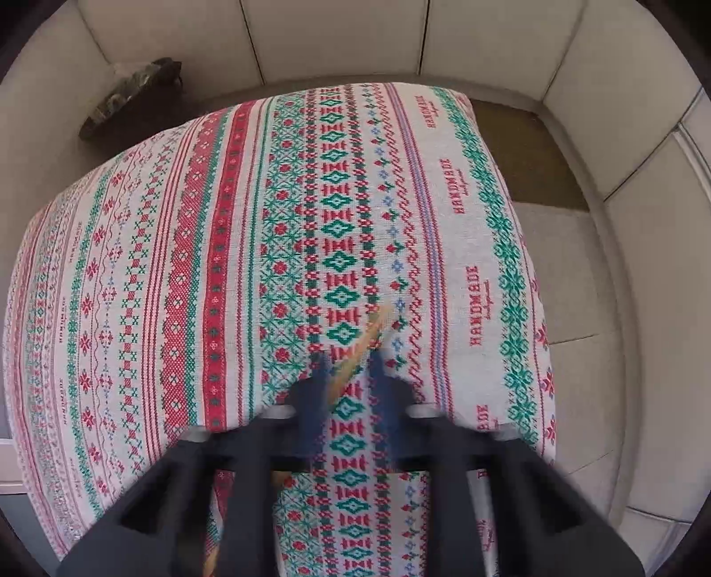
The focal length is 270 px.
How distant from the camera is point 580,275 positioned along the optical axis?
17.17 inches

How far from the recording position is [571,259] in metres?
0.447

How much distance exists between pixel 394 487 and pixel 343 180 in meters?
0.158

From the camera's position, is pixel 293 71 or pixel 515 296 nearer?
pixel 515 296

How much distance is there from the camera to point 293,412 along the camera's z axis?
81mm

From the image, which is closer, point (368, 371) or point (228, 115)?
point (368, 371)

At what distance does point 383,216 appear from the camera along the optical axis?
0.135 m

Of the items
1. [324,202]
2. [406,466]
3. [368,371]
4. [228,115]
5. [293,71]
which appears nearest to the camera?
[406,466]

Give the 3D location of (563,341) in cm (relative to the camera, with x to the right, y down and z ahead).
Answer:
(41.0, 9.2, 40.6)

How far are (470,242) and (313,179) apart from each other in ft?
0.301

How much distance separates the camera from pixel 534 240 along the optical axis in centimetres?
46.2

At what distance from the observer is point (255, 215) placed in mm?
139

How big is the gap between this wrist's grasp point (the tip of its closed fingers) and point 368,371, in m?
0.018

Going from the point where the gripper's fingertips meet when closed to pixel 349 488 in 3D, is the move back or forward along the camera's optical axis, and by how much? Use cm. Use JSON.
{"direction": "back", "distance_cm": 2.6}

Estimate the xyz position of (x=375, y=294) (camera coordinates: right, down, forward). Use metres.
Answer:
(0.011, 0.000, 0.126)

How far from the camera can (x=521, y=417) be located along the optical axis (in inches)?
4.16

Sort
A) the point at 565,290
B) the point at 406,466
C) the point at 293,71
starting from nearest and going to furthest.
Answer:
the point at 406,466, the point at 565,290, the point at 293,71

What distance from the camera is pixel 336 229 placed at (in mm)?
134

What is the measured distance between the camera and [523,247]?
0.418 ft

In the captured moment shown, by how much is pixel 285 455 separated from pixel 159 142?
245mm

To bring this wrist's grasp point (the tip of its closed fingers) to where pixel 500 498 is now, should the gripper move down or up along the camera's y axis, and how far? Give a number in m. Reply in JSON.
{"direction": "down", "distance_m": 0.019}

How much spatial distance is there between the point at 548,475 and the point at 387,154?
6.55 inches

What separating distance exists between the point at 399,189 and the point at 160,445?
0.644ft

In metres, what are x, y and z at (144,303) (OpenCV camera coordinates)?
(-0.123, 0.006, 0.129)

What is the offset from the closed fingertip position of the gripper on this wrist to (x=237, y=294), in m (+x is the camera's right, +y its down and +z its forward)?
(-0.058, -0.036, 0.000)

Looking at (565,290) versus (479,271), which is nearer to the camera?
(479,271)

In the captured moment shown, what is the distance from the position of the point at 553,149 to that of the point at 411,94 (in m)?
0.693
